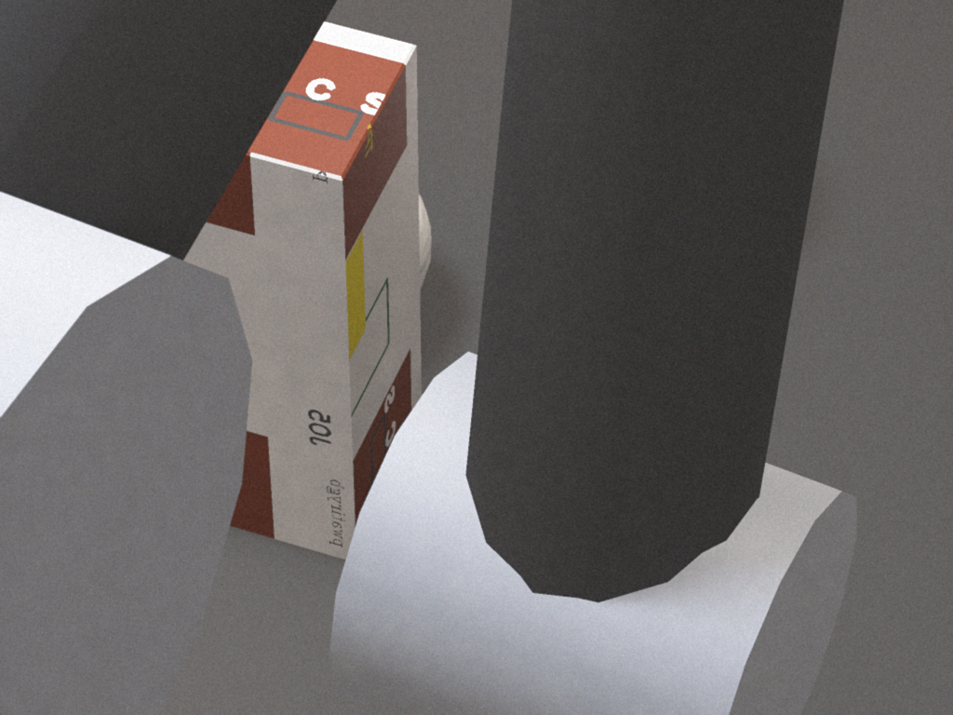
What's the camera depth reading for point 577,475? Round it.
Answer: About 87 centimeters from the camera.
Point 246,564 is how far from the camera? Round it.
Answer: Depth: 113 centimeters.
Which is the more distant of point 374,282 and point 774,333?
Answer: It would be point 374,282.
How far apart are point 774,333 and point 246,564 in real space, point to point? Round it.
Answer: I'd say 31 centimeters.
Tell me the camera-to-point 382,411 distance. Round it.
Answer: Close to 111 centimeters.
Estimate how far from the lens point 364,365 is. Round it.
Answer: Depth: 107 centimeters.
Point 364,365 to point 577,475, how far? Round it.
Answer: Best guess: 22 centimeters.
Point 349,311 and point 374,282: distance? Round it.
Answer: Somewhere around 2 centimeters.
